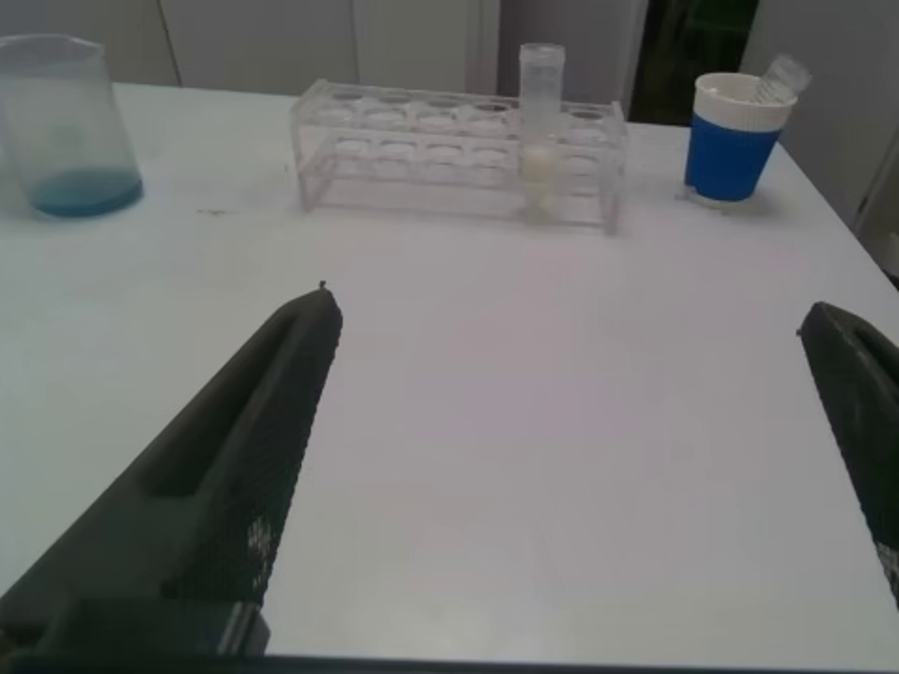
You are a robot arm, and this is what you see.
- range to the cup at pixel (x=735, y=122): 17.9 in.
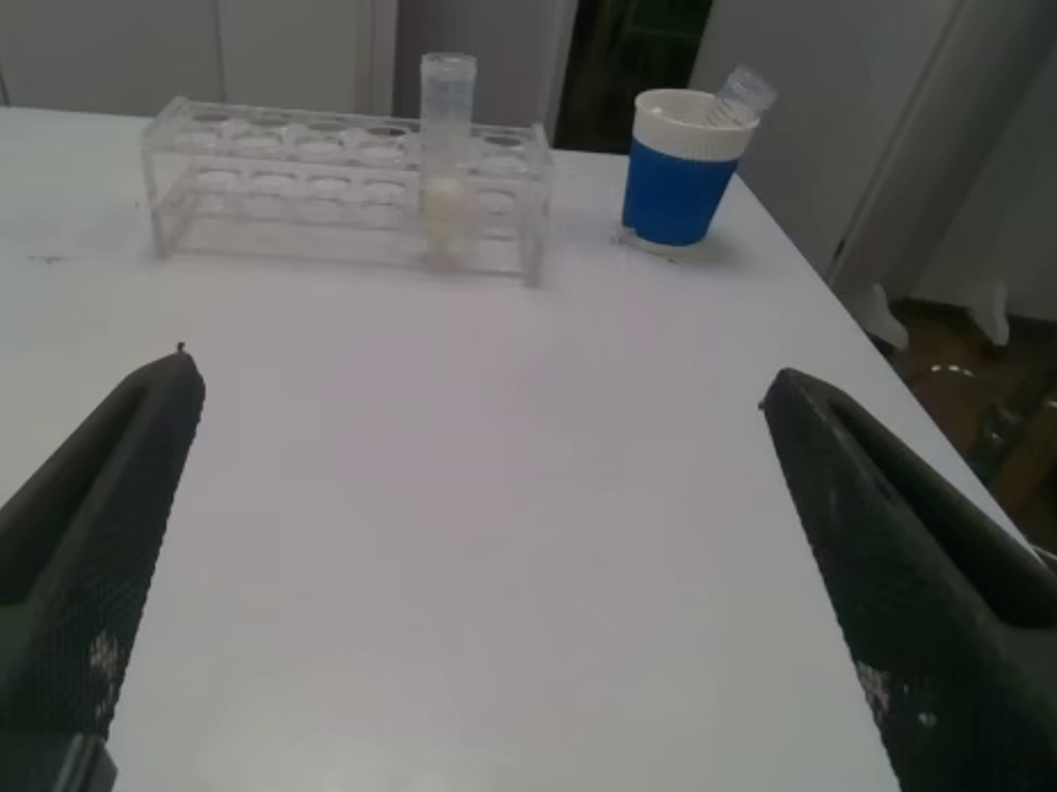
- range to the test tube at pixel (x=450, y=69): 15.9 in.
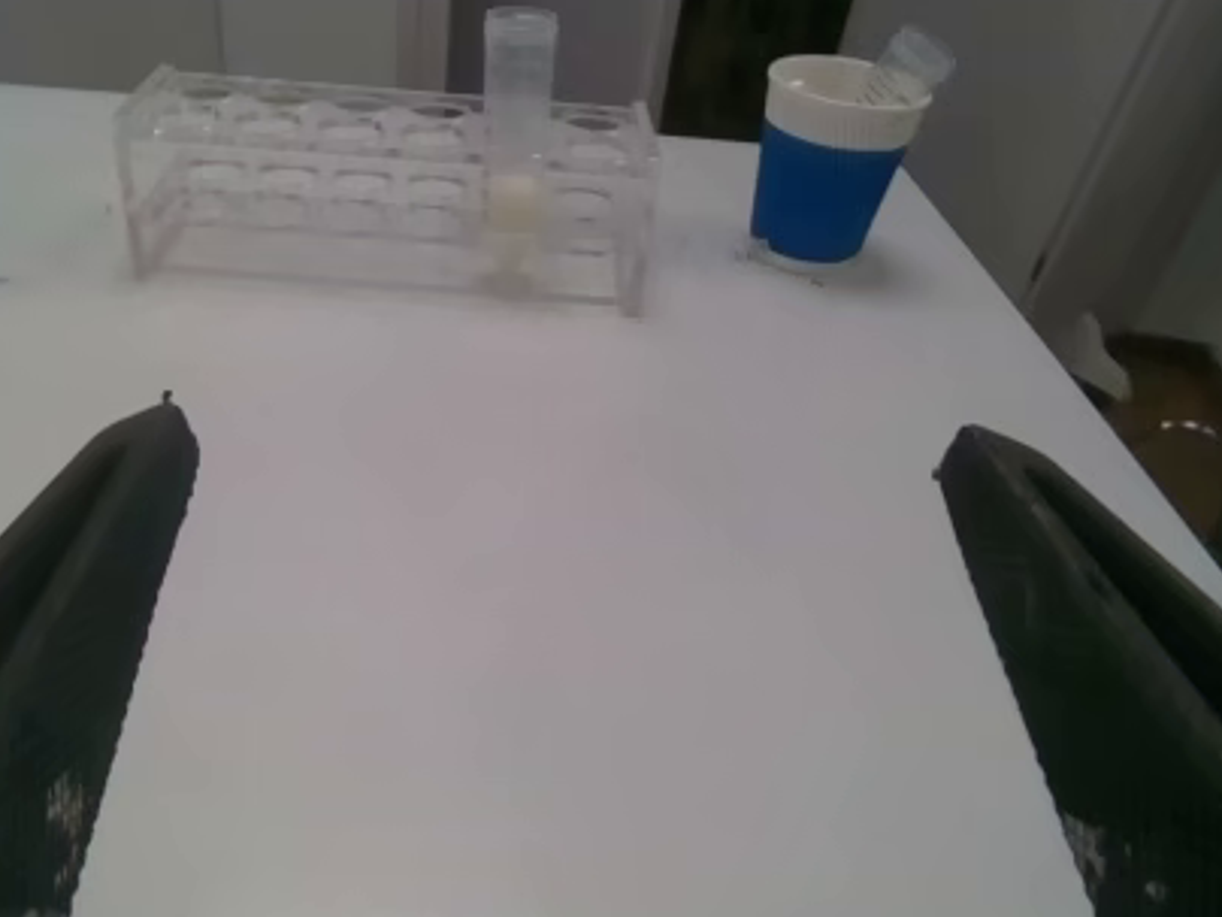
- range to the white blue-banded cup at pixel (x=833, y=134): 17.9 in.
